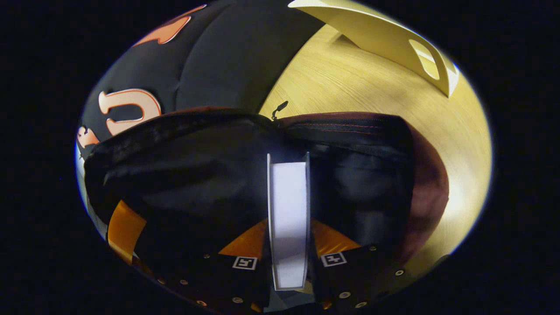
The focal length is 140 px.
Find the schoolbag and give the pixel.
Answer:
(350, 175)

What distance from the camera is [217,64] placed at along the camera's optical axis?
9.97 inches

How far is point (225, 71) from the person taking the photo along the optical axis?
0.941 ft

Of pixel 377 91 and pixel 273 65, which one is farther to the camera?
pixel 273 65

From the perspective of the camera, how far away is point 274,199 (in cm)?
10.5

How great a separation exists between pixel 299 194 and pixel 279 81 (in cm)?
44.7

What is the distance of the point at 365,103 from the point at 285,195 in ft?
0.668

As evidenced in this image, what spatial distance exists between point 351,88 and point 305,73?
0.544ft

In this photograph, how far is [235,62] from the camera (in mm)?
272

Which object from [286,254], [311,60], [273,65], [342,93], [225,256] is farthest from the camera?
[273,65]

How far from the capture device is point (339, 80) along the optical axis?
21.4 centimetres

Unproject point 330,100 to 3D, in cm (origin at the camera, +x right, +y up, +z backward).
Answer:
(9.8, 13.4, -23.6)

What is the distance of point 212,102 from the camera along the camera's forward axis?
371 mm

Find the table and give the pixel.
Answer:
[455, 175]

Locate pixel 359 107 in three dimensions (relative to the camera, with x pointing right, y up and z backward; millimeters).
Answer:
(130, 101, -187)

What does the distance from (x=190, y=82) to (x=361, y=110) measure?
418mm

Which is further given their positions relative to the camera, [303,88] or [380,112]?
[303,88]

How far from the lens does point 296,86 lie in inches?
12.78

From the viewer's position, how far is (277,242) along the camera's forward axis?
0.316 feet
